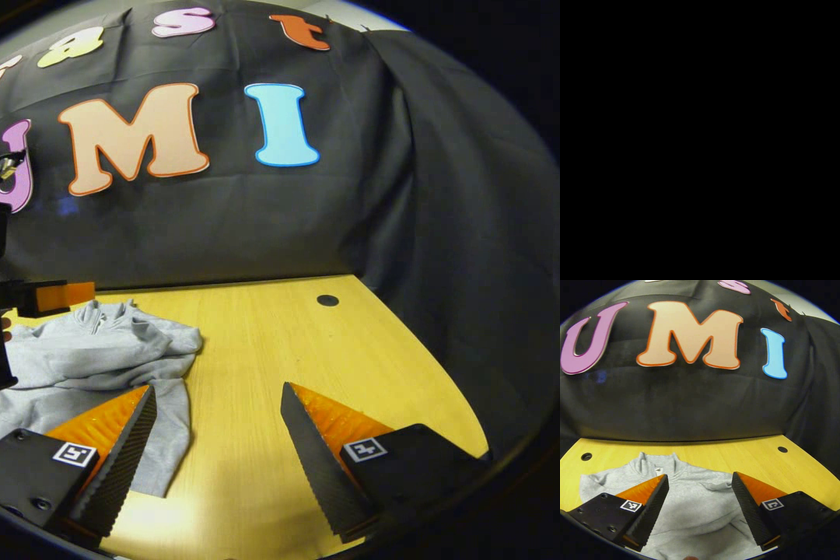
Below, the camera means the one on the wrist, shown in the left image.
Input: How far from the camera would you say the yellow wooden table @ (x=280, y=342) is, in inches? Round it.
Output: 18 in
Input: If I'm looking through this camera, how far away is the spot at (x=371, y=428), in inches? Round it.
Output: 4 in
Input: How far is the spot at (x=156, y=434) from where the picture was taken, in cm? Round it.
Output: 24 cm
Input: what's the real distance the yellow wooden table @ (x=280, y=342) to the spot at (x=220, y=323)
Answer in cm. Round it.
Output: 14 cm
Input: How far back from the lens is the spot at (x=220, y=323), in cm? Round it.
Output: 52 cm
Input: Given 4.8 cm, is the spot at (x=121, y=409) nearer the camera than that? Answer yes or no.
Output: no
